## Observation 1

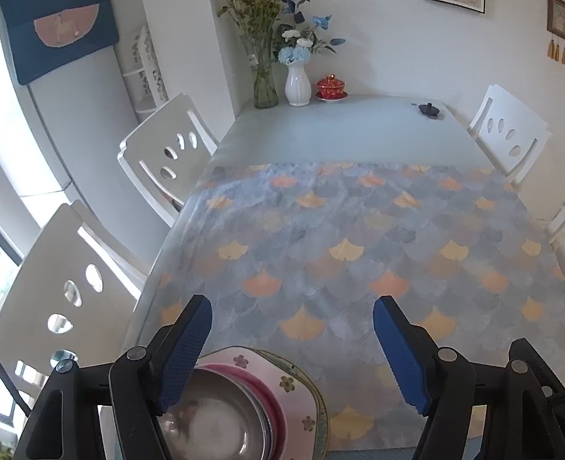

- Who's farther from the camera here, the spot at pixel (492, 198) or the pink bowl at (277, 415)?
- the spot at pixel (492, 198)
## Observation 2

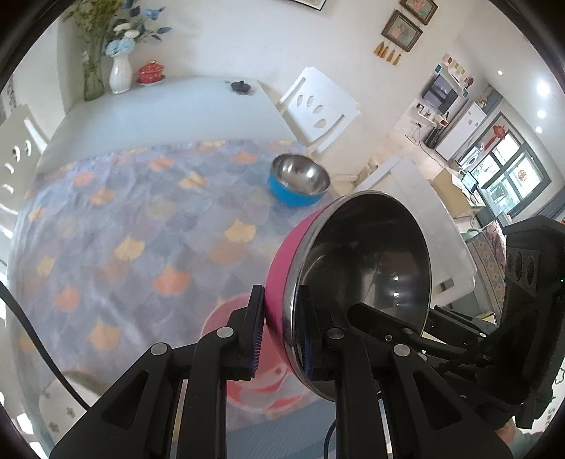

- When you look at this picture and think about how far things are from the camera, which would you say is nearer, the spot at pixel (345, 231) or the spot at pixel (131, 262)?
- the spot at pixel (345, 231)
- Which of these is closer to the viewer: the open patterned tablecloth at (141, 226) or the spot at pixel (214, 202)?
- the open patterned tablecloth at (141, 226)
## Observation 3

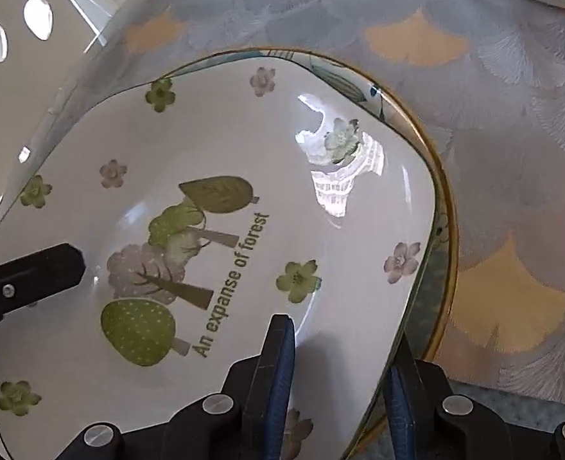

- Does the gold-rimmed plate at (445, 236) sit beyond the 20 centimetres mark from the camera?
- no
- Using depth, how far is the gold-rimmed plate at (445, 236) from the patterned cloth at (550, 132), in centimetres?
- 9.9 centimetres
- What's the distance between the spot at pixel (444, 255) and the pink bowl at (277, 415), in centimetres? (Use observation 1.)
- 35.3 centimetres
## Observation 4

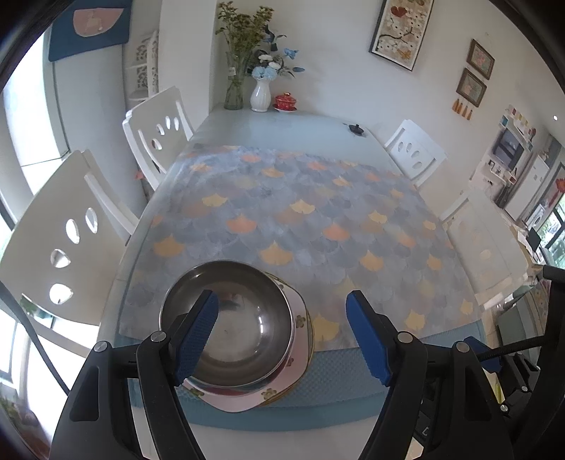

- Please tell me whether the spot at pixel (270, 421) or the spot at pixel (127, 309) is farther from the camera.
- the spot at pixel (127, 309)
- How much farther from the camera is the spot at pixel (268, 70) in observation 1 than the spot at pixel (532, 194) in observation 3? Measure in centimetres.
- 68.4 centimetres
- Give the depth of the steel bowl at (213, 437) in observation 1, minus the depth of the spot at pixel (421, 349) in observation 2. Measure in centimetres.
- 9.9 centimetres
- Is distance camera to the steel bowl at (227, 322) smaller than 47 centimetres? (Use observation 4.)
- yes
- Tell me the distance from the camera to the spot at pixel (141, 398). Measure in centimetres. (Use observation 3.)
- 13.6 centimetres
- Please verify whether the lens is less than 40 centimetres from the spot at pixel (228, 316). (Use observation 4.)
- yes
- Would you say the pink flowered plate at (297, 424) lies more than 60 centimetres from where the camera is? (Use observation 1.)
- no
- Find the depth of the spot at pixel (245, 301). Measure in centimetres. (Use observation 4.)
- 20.0 centimetres
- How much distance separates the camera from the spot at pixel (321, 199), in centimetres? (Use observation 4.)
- 49.4 centimetres
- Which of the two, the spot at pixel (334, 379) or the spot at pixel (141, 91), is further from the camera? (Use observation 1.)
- the spot at pixel (141, 91)
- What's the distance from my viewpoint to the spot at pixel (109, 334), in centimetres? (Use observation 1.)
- 41.4 centimetres
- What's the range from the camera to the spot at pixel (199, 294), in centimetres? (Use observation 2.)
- 28.9 centimetres
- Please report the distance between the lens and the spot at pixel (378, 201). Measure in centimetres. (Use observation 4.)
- 53.7 centimetres
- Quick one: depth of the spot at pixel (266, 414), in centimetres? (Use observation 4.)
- 20.9 centimetres
